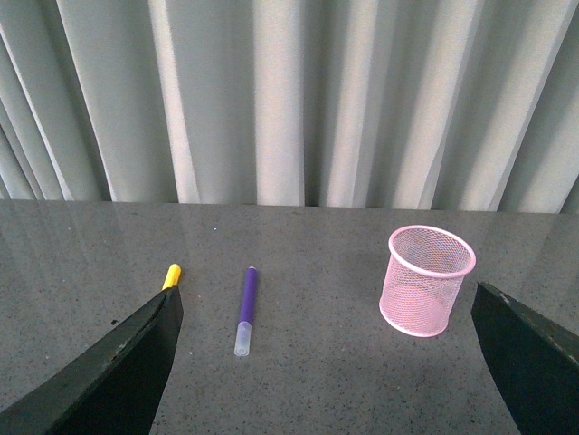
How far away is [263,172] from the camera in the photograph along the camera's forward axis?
2.113 ft

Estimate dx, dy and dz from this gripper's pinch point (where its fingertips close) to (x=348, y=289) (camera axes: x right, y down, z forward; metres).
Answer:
(0.069, 0.066, 0.373)

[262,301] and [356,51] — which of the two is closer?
[262,301]

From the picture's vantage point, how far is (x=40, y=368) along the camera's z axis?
1.187 feet

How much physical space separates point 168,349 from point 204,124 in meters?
0.54

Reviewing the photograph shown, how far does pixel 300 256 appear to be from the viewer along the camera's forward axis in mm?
537

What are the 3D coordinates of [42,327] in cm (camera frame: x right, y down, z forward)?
(-28.0, 11.9, 40.7)

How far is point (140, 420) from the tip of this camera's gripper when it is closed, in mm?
52

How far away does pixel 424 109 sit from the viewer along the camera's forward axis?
0.58 m

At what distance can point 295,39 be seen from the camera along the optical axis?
1.675 feet

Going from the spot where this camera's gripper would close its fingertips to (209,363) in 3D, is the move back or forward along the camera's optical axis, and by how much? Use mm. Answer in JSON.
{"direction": "forward", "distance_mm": 270}

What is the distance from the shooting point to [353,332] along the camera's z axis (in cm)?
41.2

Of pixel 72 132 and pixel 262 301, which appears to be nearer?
pixel 262 301

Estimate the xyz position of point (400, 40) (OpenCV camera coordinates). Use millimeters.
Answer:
(171, -281, 553)

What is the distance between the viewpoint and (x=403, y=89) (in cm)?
59.6

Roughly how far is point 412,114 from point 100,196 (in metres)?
0.60

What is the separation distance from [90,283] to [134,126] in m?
0.27

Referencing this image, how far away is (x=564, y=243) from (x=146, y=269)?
657 mm

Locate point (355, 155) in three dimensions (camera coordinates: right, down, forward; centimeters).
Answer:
(11.4, -11.5, 61.6)

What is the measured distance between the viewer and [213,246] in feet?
1.81

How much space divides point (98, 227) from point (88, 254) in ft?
0.27

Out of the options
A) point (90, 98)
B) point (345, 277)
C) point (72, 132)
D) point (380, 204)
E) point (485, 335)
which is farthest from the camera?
point (380, 204)

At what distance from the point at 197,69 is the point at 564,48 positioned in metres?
0.56

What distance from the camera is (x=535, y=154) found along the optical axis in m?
0.64

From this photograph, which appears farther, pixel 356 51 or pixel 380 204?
pixel 380 204

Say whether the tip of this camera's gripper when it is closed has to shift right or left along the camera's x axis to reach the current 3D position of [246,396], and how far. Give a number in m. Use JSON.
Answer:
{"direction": "left", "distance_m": 0.049}

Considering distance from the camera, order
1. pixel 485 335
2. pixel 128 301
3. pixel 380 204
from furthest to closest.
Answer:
pixel 380 204 > pixel 128 301 > pixel 485 335
